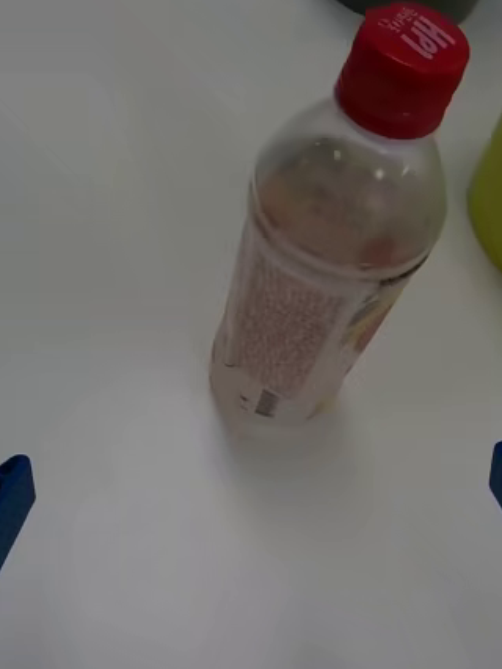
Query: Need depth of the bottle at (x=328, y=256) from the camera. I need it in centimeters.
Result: 19.2 centimeters.
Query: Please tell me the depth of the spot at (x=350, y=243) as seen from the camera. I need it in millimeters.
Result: 187 millimeters.
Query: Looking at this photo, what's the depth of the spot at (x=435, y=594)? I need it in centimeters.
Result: 29.1 centimeters.
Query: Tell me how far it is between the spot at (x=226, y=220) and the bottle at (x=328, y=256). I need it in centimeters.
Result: 19.1 centimeters.
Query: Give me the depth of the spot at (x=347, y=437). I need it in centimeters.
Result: 31.9 centimeters.
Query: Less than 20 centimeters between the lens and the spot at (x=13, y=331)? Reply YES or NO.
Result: NO.
